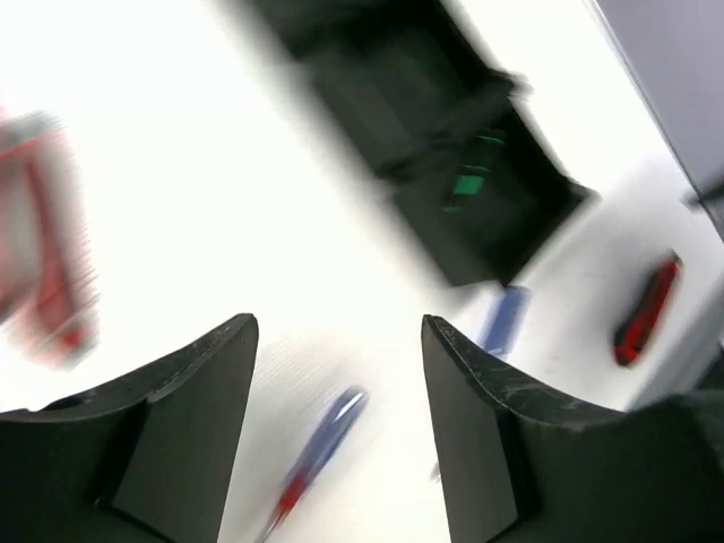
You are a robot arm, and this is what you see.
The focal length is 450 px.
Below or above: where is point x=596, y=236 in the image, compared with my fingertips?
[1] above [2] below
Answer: 1
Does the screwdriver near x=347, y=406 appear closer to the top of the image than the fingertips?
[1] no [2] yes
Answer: 1
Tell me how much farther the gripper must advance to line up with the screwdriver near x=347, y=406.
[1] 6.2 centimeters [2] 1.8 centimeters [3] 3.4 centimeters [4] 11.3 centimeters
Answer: 1
